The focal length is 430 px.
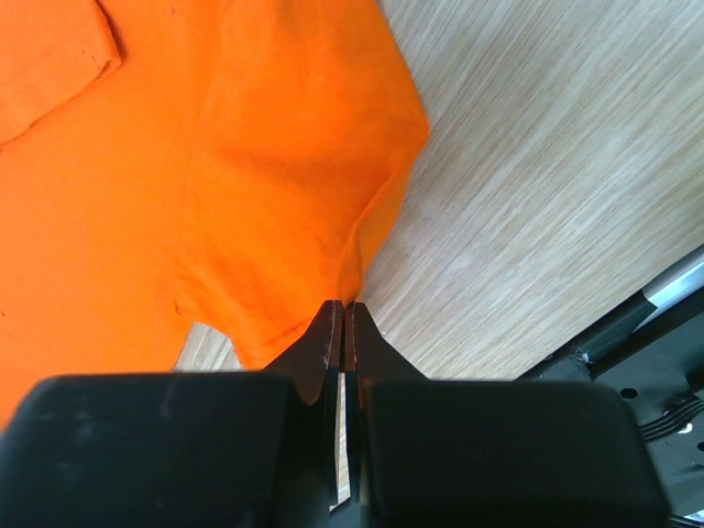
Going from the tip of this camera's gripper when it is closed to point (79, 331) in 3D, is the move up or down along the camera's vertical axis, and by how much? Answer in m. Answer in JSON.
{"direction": "down", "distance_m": 0.032}

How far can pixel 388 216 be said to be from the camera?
17.6 centimetres

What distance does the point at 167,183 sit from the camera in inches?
8.36

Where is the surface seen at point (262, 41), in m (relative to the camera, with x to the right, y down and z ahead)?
(-0.033, -0.081, 0.155)

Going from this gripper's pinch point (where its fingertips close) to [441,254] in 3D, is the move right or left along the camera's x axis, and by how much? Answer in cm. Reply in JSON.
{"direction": "right", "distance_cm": 4.0}

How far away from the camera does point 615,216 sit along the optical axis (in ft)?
0.502

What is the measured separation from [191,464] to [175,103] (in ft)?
0.621

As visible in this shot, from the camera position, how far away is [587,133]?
0.143 m

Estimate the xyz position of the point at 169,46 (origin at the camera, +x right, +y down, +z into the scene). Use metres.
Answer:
(-0.075, -0.088, 0.173)

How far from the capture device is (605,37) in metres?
0.128

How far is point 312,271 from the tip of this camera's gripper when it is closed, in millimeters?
61

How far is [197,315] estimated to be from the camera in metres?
0.234

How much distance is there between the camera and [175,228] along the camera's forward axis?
227 mm

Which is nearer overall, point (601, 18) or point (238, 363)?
point (601, 18)

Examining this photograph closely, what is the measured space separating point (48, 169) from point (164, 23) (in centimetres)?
11.8

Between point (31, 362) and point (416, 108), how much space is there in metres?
0.391

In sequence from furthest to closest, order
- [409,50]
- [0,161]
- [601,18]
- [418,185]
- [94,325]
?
[94,325] → [0,161] → [418,185] → [409,50] → [601,18]

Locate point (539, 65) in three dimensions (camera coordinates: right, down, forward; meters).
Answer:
(0.060, -0.064, 0.137)

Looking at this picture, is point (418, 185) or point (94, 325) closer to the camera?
point (418, 185)

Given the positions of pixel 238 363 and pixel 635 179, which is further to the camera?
pixel 238 363

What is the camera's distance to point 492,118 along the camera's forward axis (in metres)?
0.150

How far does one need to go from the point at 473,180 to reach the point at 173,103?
0.132m

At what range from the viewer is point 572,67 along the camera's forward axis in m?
0.134

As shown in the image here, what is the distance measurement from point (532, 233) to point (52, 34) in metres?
0.219

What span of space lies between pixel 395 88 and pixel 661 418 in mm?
176

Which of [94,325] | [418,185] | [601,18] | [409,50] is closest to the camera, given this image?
[601,18]

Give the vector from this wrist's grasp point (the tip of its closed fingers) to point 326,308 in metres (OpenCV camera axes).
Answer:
(-0.006, -0.004, -0.013)
